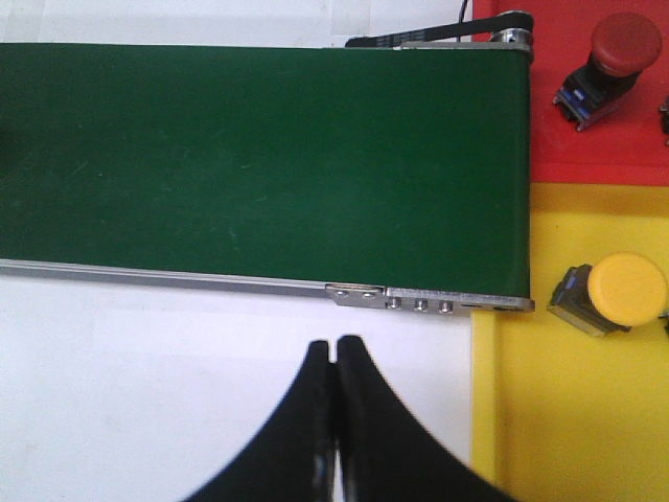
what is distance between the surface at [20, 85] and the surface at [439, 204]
11.1 inches.

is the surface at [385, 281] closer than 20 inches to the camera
Yes.

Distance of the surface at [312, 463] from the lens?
2.7 inches.

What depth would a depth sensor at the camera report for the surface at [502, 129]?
11.8 inches.

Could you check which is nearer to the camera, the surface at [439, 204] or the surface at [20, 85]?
The surface at [439, 204].

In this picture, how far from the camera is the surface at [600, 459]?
12.2 inches.

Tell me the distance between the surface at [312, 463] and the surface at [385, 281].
8.6 inches.

